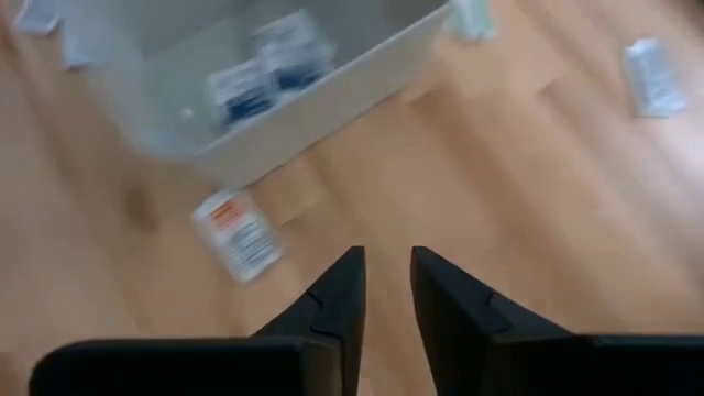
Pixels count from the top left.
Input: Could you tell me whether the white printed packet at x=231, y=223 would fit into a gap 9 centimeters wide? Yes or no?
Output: yes
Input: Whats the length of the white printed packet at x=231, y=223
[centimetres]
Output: The true length of the white printed packet at x=231, y=223, not its pixel size, is 6 centimeters.
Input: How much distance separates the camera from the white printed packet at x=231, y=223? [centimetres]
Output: The white printed packet at x=231, y=223 appears at a camera distance of 23 centimeters.
